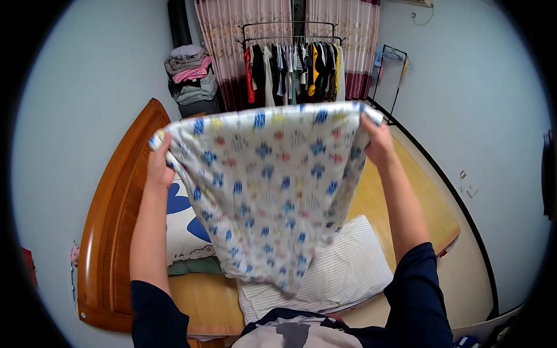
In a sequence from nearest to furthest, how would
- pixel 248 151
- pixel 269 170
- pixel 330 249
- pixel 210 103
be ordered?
pixel 248 151 < pixel 269 170 < pixel 330 249 < pixel 210 103

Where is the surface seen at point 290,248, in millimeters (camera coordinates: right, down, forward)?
(24, 247, 573)

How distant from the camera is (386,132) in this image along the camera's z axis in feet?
1.10

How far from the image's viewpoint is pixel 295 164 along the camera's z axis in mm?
456

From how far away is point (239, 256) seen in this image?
0.59 m

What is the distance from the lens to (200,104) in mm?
1877

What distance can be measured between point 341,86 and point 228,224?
2.12 meters

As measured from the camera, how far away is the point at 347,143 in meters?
0.39

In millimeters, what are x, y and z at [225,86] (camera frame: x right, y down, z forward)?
(-851, -1310, 2303)

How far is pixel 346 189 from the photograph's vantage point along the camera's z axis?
55.3cm

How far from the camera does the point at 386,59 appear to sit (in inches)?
80.25

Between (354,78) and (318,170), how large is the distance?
3.08 meters

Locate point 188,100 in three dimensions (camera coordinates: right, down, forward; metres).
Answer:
(-1.133, -0.892, 1.776)

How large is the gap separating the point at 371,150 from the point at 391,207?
13.2 centimetres

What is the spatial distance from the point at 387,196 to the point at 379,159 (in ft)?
0.27

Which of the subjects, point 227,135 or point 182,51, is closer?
point 227,135

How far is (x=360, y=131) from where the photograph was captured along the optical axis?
0.38 meters

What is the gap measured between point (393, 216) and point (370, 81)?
3.28 metres

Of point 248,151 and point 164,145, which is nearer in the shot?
point 164,145

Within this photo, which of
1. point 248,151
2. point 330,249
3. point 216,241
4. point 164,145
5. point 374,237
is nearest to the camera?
point 164,145

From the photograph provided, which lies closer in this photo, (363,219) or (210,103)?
(363,219)

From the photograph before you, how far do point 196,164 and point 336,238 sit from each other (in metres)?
0.71

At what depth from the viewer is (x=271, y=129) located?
385 millimetres
